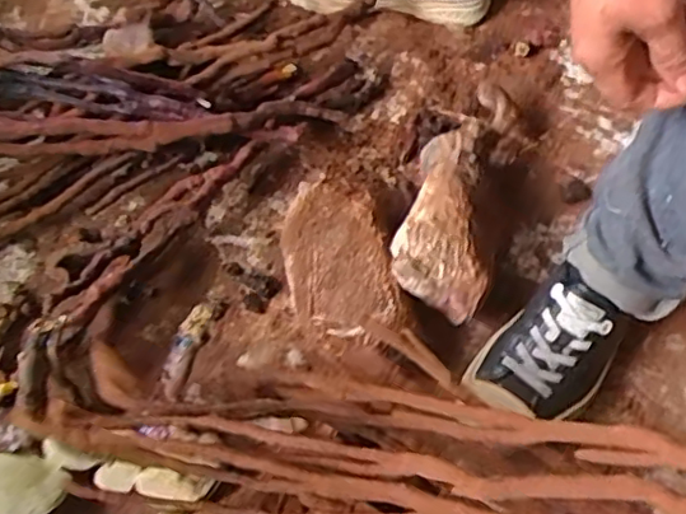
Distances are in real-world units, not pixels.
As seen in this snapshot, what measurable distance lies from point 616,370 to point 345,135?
13.47 inches

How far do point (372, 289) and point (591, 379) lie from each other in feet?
0.642

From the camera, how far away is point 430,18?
81.5 centimetres

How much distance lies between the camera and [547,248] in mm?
707

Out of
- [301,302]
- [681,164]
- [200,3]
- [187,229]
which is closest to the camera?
[681,164]

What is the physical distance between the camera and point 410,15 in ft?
2.710

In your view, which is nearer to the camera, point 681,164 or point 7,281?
point 681,164

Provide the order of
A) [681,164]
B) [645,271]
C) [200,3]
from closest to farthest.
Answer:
[681,164], [645,271], [200,3]

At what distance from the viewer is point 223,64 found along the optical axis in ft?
2.315

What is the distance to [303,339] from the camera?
0.655 metres

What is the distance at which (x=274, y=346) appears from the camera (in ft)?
2.132

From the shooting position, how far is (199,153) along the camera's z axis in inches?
27.30

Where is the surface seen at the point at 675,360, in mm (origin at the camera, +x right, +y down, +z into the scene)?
(298, 93, 665)

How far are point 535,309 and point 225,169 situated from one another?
0.299 meters

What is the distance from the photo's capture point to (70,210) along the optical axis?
0.683 metres

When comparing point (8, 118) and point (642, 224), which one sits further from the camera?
point (8, 118)

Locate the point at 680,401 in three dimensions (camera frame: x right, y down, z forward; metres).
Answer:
(0.293, 0.126, 0.644)

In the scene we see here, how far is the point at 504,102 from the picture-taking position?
715 mm

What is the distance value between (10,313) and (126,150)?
172 mm

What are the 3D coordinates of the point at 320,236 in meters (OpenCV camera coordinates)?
(-0.020, -0.018, 0.636)

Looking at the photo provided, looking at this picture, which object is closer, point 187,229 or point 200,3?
point 187,229

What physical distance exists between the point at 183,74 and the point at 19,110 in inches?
6.07

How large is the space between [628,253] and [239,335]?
0.327 m
